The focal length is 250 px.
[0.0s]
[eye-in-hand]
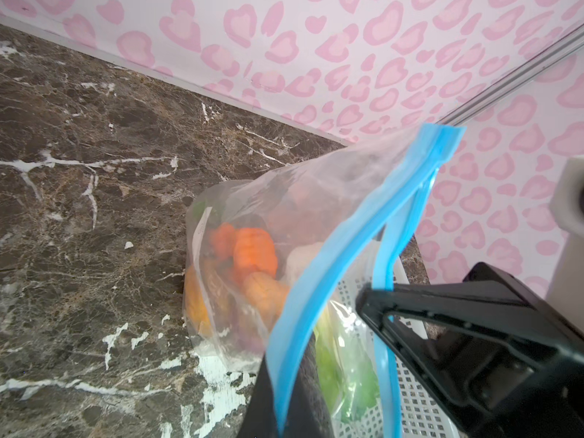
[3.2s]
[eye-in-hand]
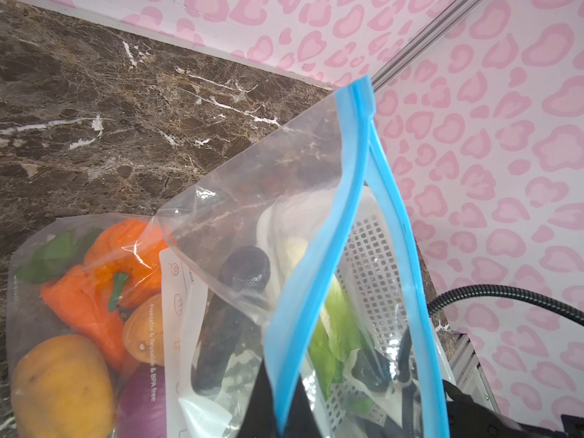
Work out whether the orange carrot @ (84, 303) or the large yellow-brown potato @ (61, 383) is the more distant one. The orange carrot
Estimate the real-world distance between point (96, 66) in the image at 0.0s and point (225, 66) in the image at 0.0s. Roughly 21.3 cm
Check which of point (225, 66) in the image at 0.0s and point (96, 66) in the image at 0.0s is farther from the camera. Point (225, 66) in the image at 0.0s
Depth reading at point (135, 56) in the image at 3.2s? Roughly 35.3 cm
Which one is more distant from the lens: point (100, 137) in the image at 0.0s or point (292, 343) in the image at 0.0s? Point (100, 137) in the image at 0.0s
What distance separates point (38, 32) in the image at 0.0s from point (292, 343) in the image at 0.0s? Roughly 53.8 cm
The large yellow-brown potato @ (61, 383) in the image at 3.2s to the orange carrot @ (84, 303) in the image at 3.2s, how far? Roughly 5.6 cm
